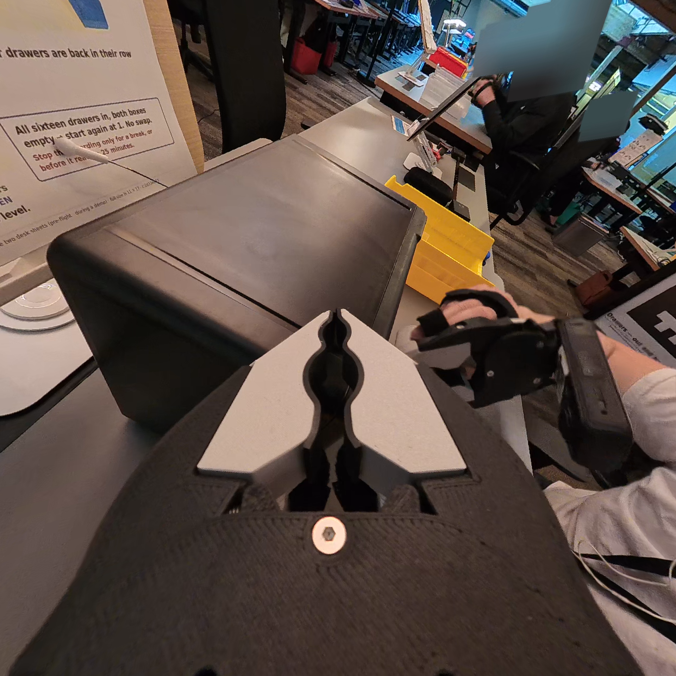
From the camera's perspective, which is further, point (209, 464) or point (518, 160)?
point (518, 160)

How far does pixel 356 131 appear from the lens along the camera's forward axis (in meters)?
1.154

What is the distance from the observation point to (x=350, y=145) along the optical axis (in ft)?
3.392

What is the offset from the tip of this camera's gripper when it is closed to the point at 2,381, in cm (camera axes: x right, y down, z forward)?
(-30.0, 5.3, 10.1)

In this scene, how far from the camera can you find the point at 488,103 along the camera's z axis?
1661 millimetres

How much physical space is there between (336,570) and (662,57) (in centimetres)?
838.1

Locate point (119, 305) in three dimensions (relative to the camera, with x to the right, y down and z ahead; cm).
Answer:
(-10.0, -1.5, 13.0)

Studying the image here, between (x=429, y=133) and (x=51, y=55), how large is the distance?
5.819 feet

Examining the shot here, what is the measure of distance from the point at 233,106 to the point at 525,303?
2530 mm

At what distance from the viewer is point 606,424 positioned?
0.522ft

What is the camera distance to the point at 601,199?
3.849 metres

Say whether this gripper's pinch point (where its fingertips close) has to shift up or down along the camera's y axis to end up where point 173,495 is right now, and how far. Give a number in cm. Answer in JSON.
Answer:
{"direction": "down", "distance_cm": 4.8}

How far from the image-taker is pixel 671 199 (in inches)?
178.42

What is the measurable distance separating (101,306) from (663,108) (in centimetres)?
795.7

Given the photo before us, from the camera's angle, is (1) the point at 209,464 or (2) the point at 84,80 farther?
(2) the point at 84,80

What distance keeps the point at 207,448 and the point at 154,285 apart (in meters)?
0.092

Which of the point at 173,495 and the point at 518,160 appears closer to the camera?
the point at 173,495

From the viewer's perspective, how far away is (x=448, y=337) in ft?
0.736

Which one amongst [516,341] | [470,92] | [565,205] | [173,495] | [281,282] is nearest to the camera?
[173,495]

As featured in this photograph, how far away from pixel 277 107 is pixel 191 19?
1.942 meters

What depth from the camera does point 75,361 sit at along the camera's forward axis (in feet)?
0.934

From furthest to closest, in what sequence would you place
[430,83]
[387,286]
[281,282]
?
[430,83] > [387,286] > [281,282]

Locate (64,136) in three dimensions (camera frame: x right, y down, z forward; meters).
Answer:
(-0.188, -0.138, 0.194)

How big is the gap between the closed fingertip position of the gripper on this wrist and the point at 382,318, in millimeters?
33

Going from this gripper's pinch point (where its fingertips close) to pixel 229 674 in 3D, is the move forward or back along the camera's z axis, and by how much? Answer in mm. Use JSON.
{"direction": "back", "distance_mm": 116}

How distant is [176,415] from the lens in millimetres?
213

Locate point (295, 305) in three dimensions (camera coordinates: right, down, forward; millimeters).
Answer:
(-22, -17, 150)
